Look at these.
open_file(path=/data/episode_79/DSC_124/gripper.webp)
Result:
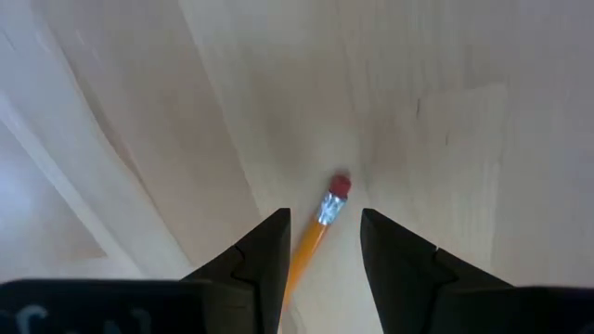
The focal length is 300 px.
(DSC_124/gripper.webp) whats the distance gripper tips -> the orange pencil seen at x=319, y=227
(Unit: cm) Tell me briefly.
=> Close to 1.8 cm.
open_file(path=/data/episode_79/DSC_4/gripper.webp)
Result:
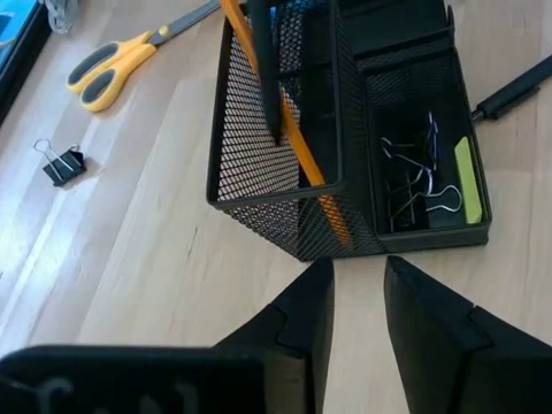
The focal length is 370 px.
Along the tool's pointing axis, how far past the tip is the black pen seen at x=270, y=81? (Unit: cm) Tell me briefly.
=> 7.5 cm or so.
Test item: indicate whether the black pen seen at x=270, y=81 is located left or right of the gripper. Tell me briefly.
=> My answer: left.
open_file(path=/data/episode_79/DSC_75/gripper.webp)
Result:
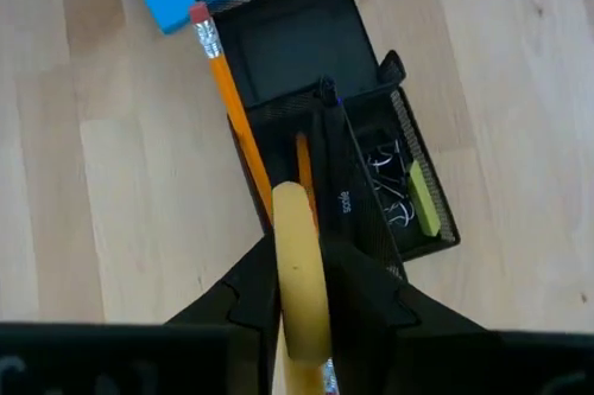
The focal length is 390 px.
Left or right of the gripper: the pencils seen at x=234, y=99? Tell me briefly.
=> Looks like left.
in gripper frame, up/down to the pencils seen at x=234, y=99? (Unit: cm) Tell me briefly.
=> The pencils seen at x=234, y=99 are 3.3 cm up.
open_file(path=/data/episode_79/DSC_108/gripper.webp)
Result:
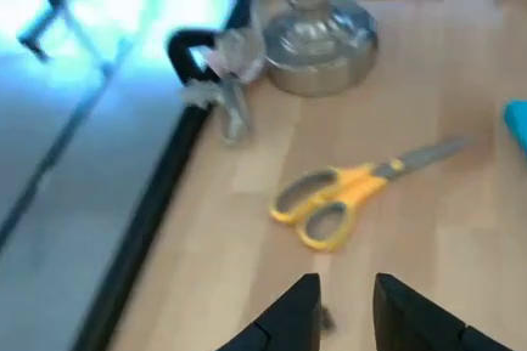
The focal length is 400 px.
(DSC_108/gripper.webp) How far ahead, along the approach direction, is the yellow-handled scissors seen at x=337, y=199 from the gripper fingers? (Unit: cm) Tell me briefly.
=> About 22.6 cm along the axis.
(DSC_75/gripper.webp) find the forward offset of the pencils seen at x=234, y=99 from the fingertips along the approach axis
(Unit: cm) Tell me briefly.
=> Estimated 7.3 cm.
